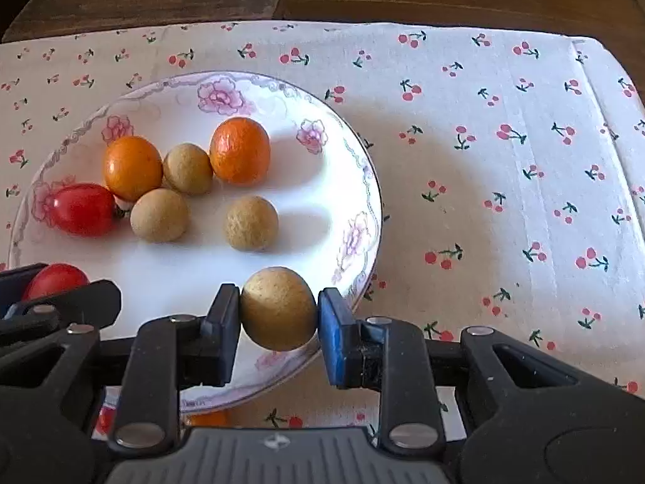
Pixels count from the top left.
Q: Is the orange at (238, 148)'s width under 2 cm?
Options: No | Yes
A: No
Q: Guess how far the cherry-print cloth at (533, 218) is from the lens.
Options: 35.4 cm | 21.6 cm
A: 21.6 cm
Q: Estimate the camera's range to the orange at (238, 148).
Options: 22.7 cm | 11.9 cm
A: 22.7 cm
